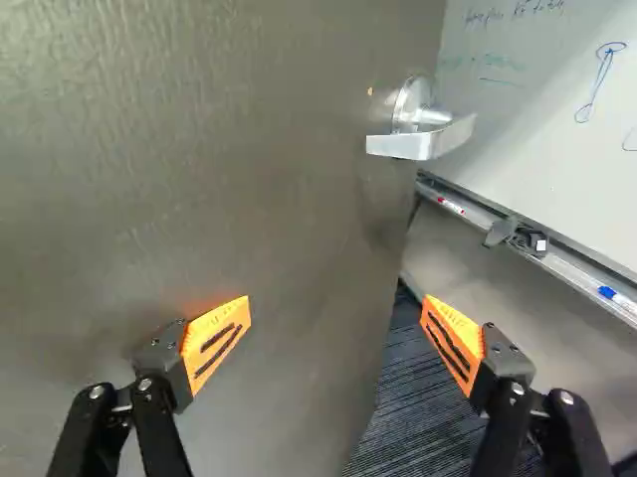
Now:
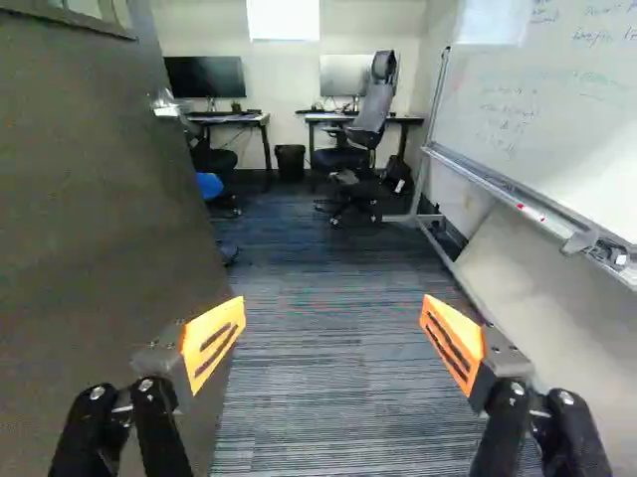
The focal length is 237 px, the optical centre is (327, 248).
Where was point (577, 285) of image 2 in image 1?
[505, 270]
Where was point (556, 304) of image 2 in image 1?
[490, 290]
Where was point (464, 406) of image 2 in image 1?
[423, 413]
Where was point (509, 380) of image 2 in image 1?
on the gripper
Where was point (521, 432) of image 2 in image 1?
on the gripper
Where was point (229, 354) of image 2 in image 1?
hidden
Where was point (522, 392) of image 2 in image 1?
on the gripper
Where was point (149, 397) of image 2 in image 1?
on the gripper
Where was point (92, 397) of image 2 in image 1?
on the gripper
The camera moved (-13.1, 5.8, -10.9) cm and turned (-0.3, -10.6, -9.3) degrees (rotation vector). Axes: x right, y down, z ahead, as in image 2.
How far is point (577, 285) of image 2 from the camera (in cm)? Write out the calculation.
In image 1: (505, 270)
Lens distortion: too large to triangulate
Estimated depth ~ 86.1 cm
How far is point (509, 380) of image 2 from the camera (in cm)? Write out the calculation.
In image 1: it moves with the camera, so can't triangulate
Estimated depth ~ 10.8 cm
